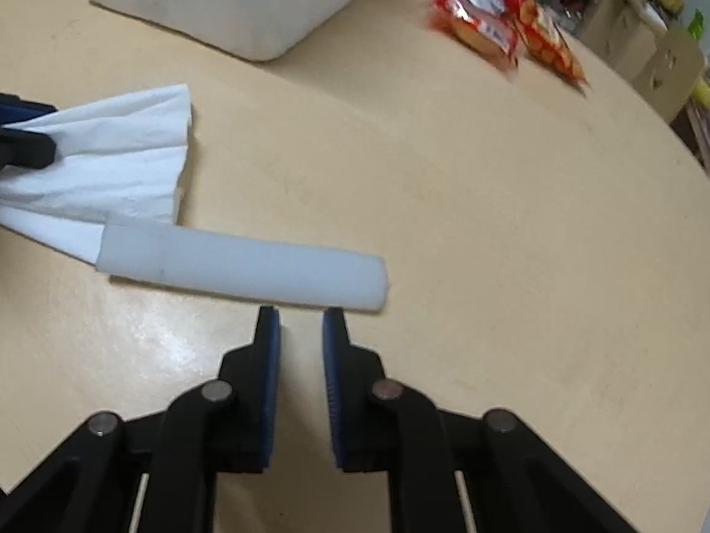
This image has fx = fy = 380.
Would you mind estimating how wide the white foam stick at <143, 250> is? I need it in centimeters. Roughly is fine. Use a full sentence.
To fit around the white foam stick at <143, 250>, the fingers should spread 2 cm.
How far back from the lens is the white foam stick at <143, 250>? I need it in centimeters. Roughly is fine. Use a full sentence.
The white foam stick at <143, 250> lies at roughly 13 cm from the camera.
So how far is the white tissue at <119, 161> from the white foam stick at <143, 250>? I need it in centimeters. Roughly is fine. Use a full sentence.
The real-world distance between the white tissue at <119, 161> and the white foam stick at <143, 250> is approximately 4 cm.
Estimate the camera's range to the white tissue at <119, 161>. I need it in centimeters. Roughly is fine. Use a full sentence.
In camera coordinates, the white tissue at <119, 161> has a depth of 14 cm.
